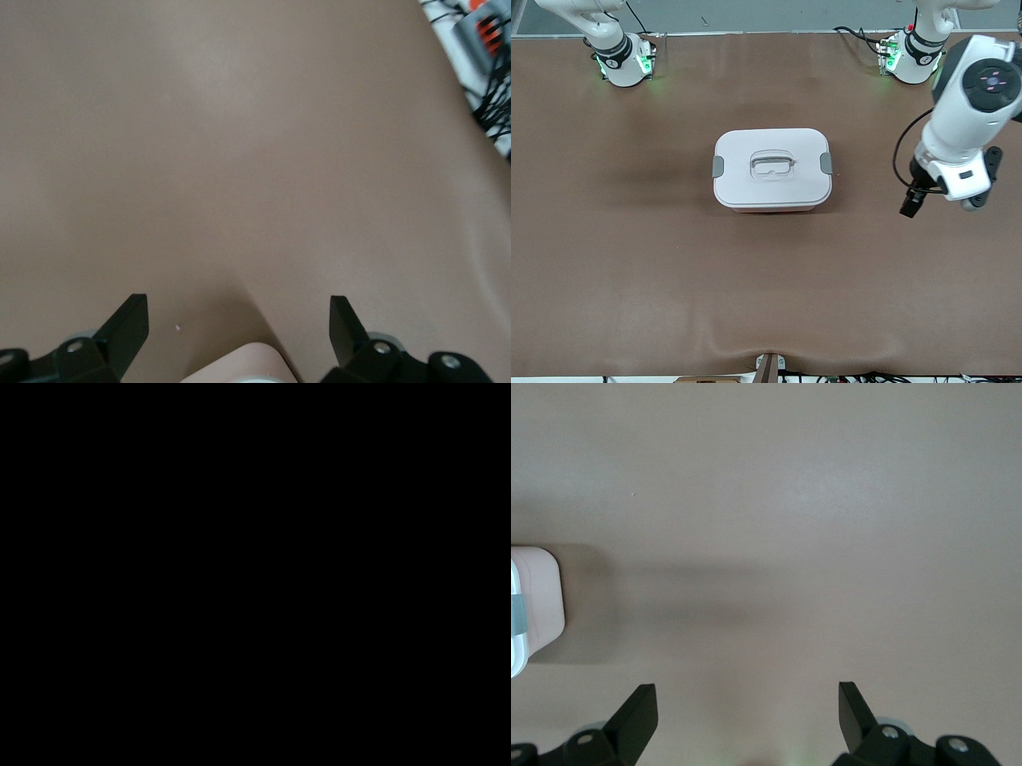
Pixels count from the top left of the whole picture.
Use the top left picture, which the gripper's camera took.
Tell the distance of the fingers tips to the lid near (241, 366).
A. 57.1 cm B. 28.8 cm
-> B. 28.8 cm
